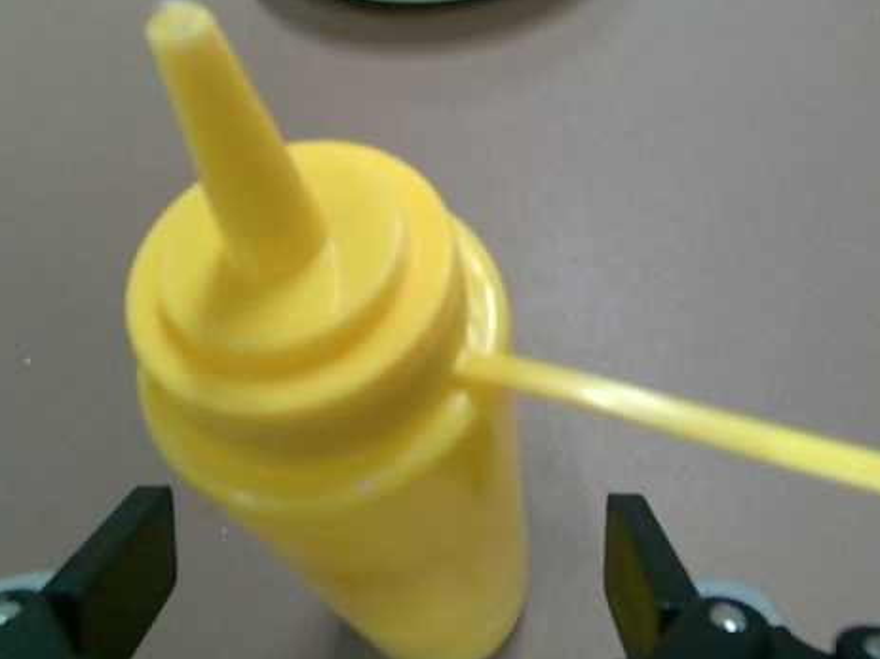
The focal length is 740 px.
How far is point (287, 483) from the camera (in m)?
0.076
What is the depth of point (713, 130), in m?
0.286
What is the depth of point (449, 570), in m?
0.113
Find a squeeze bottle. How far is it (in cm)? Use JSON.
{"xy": [331, 411], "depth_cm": 7.0}
